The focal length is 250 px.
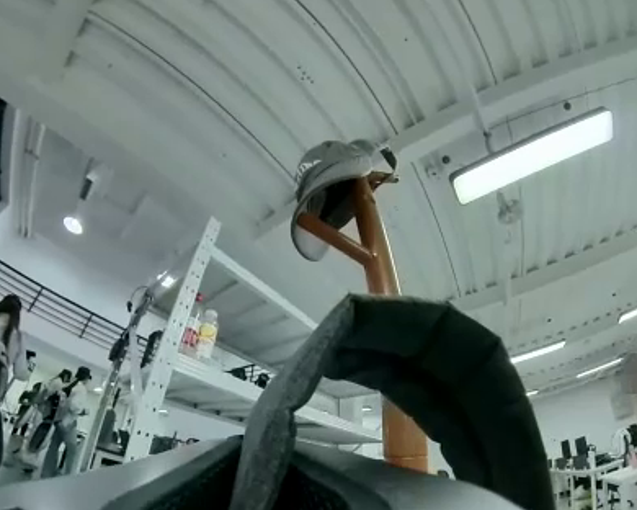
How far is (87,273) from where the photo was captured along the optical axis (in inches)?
147.70

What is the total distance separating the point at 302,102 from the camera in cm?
145.0

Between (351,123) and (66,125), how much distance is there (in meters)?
1.805

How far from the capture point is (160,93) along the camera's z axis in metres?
1.263

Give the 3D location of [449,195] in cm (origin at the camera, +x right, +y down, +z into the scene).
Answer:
(99.4, -46.5, 188.7)

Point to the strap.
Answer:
(417, 357)

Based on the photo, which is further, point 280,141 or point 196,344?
point 280,141

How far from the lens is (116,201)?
3.299 m

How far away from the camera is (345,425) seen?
105.0 cm

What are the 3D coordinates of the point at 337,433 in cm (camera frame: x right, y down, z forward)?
(15.8, 98.0, 117.6)

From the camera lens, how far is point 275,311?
42.90 inches

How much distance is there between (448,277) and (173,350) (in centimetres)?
259.9

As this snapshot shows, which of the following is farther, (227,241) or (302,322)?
(227,241)

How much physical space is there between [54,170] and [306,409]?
5527 millimetres

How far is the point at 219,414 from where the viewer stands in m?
1.055

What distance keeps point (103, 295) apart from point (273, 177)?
4.641 m

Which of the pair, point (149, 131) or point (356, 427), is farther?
point (149, 131)

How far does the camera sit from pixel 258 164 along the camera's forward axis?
1.686 m
